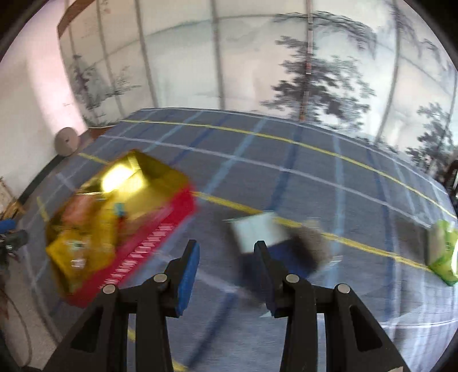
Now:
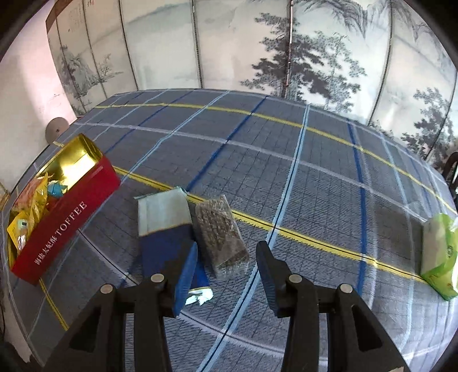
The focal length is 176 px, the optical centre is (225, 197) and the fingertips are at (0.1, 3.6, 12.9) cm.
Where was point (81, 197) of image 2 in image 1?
[165, 220]
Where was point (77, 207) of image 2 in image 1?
[157, 229]
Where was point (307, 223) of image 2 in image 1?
[357, 234]
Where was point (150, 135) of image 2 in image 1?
[209, 157]
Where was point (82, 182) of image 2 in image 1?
[166, 205]
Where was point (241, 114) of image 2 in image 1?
[288, 143]
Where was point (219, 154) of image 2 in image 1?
[284, 181]
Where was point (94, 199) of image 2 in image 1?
[177, 221]
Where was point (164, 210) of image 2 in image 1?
[265, 230]
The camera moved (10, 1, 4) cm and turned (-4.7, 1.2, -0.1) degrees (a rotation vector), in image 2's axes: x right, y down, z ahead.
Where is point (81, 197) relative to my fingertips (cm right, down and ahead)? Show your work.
Match in image 1: (165, 220)
Lens distortion: too large to triangulate
Estimated depth ~ 16.2 cm
Right of the camera ~ -17.6 cm
Down from the camera ~ 0.0 cm
Offset = (right, down, depth) - fingertips = (-17.6, 0.0, 16.2) - (0.1, 3.6, 12.9) = (-17.7, -3.6, 3.3) cm
If I closed now, would that point be between the fingertips? no
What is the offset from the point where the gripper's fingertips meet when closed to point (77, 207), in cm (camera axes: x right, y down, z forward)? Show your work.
Match in image 1: (157, 229)
Lens distortion: too large to triangulate
Estimated depth ~ 16.0 cm
Right of the camera ~ -18.4 cm
Down from the camera ~ 1.2 cm
Offset = (right, down, depth) - fingertips = (-18.4, 1.2, 16.0) - (0.1, 3.6, 12.9) = (-18.5, -2.4, 3.1) cm
If I closed now, would that point be between the fingertips? no
